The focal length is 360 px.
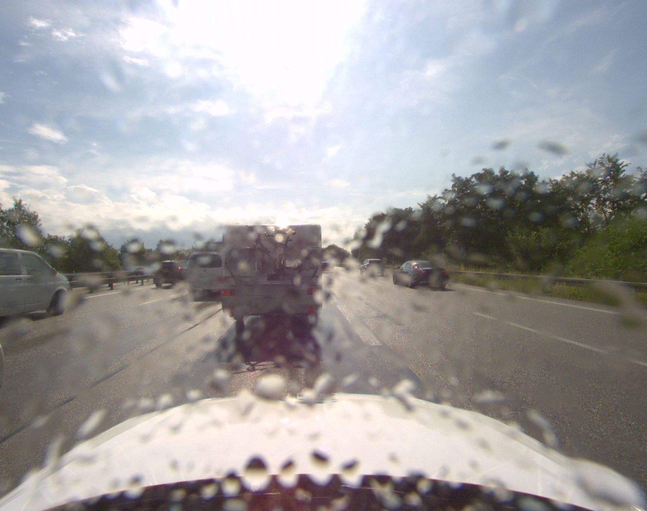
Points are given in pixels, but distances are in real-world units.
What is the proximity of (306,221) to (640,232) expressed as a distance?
14.6 meters

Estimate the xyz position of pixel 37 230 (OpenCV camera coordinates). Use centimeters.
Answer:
(-3875, -326, 4580)

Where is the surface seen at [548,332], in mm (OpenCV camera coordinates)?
(4568, 1559, 7606)

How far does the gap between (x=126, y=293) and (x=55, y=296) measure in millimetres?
8223

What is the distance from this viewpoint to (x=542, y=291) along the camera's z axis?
15.9 m

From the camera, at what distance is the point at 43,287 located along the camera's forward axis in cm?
941

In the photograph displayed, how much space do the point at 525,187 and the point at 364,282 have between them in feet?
51.7

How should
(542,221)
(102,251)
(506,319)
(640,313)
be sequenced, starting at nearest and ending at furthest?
(506,319) < (640,313) < (542,221) < (102,251)

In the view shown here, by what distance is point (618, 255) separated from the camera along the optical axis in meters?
15.9

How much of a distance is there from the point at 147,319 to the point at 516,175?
95.0ft

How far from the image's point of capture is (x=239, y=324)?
744 centimetres

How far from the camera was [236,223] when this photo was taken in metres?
8.95

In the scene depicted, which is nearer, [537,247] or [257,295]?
[257,295]

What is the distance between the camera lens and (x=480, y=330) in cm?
780

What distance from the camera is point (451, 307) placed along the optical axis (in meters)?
11.6

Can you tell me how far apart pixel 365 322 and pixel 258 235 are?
3.34m

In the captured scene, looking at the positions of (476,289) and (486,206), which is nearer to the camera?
(476,289)

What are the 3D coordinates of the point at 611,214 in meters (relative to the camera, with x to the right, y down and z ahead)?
(24.04, -3.39, 31.74)

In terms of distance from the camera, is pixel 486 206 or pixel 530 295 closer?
pixel 530 295

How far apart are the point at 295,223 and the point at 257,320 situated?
225 cm

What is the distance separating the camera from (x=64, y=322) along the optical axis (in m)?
8.92

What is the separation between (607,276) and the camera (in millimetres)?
15976

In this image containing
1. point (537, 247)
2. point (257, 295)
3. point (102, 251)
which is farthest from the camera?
point (102, 251)
